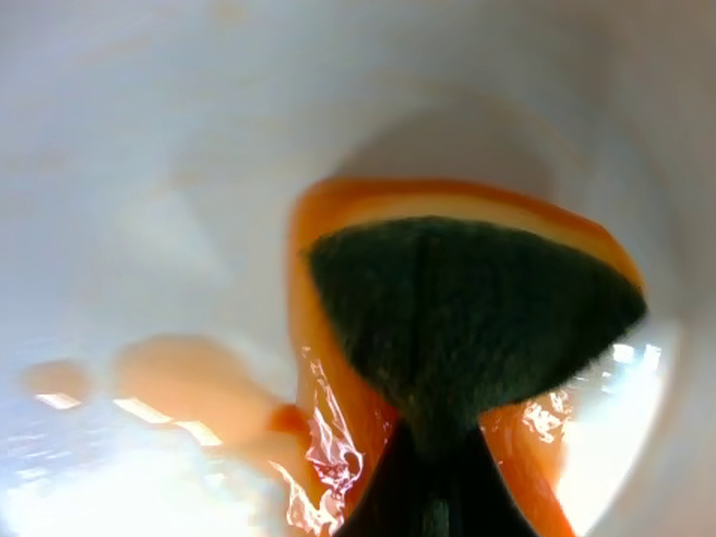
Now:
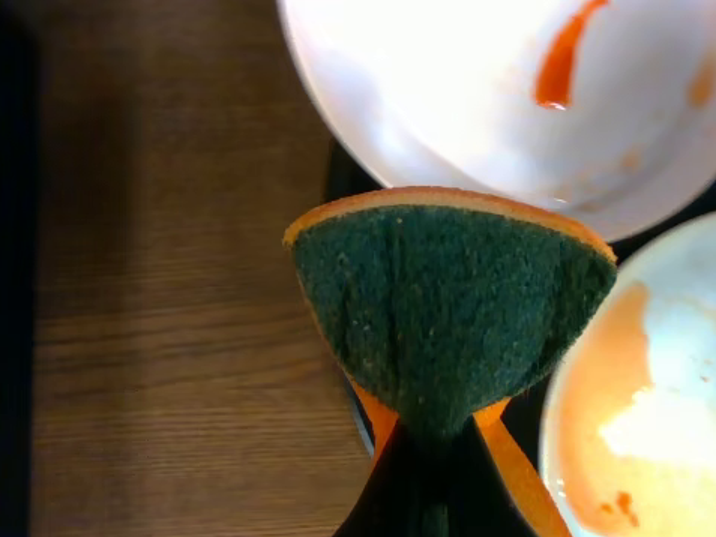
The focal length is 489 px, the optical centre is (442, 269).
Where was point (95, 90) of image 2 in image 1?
out of view
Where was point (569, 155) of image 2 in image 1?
out of view
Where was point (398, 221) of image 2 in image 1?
moved
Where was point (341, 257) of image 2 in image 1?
moved
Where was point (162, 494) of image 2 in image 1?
out of view
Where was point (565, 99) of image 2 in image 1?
out of view
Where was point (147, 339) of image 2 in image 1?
out of view
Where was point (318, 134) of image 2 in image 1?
out of view
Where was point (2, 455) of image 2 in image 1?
out of view
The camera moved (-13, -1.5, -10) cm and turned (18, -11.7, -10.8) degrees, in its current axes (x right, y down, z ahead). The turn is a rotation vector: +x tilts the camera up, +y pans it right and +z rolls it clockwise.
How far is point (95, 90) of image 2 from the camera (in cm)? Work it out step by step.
Same point in image 1: out of view, so can't triangulate
Estimated depth ≈ 20.2 cm
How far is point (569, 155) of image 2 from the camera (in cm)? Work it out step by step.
Same point in image 1: out of view, so can't triangulate
Estimated depth ≈ 19.4 cm
